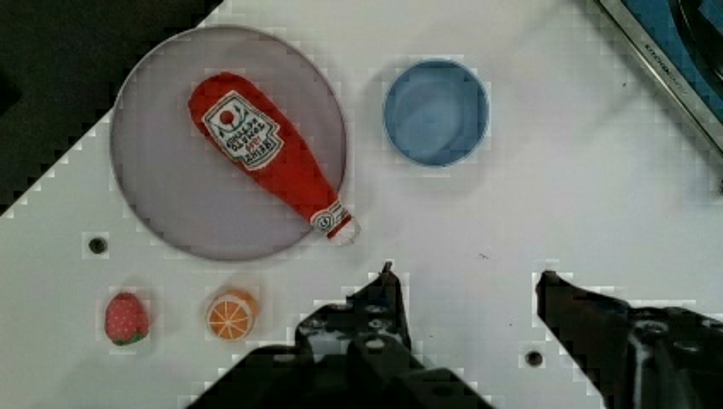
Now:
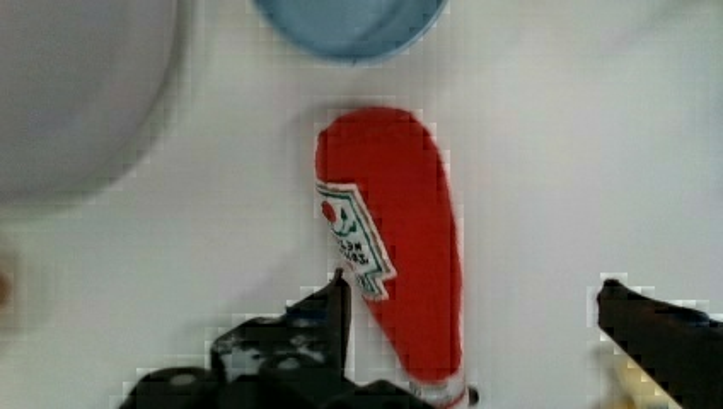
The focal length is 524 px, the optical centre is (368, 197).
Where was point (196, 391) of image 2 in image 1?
on the gripper
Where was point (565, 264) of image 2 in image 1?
[377, 171]
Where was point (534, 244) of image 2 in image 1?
[361, 162]
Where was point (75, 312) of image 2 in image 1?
[121, 233]
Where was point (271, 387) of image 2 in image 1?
on the gripper
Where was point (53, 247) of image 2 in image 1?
[100, 200]
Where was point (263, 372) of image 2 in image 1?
on the gripper
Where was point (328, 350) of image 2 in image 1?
on the gripper
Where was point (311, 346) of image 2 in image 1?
on the gripper
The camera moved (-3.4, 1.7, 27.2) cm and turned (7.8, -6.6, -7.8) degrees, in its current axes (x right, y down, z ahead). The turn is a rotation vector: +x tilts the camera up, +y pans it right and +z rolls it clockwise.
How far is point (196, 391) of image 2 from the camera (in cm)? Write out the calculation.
In image 1: it moves with the camera, so can't triangulate
Estimated depth ≈ 9.0 cm
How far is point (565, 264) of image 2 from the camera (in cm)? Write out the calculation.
In image 1: (377, 171)
Lens distortion: small
With the camera's turn undone = (377, 171) rotated by (-7.8, 6.6, 7.8) degrees = (436, 248)
Parallax in x = 436 - 565 = -129 px
Pixels from centre = 436 - 368 = 68 px
Depth = (focal length · move right - pixels from centre · move ahead) / parallax = (524 · (-3.4) - 68 · 27.2) / (-129) = (-1781.6 - 1849.6) / (-129) = -3631.2 / (-129) = 28.1 cm
